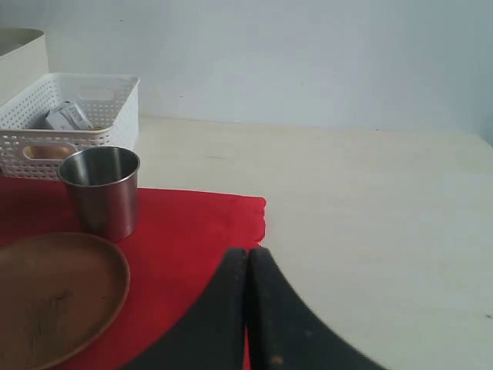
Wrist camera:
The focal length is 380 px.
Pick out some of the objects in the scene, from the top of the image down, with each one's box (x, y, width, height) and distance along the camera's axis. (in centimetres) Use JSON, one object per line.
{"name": "white box", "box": [0, 28, 49, 78], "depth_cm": 53.7}
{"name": "white plastic basket", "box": [0, 73, 139, 107], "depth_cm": 62.5}
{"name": "stainless steel cup", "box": [58, 146, 81, 95], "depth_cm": 41.4}
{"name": "red cloth", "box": [0, 177, 266, 193], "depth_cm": 40.0}
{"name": "brown plate", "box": [0, 233, 129, 137], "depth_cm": 33.3}

